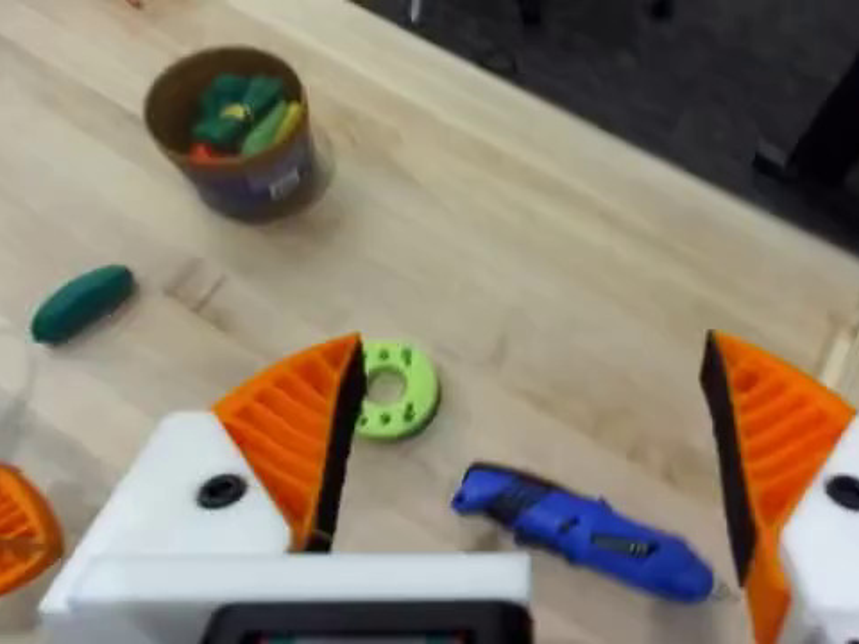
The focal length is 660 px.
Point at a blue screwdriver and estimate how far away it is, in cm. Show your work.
Position in the image: (586, 525)
Opposite edges: (461, 482), (714, 581)
Size in the image = sqrt((714 - 461)^2 + (581 - 482)^2) = 272 px
Physical size ≈ 20.1 cm
Depth = focal length * physical size / size in the image = 660 * 20.1 / 272 = 48.8 cm
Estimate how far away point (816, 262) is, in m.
0.659
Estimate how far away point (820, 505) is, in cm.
12.7
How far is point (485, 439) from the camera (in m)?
0.555
